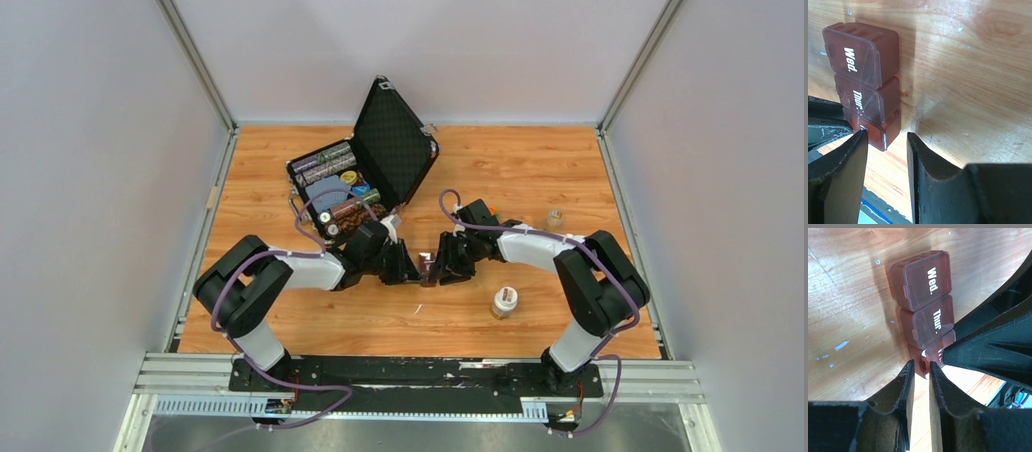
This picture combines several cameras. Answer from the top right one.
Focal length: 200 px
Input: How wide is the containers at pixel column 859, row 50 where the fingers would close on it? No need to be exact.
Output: 43 millimetres.
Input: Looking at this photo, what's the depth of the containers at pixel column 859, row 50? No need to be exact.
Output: 103 millimetres.
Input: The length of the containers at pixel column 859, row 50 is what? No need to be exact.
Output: 68 millimetres.
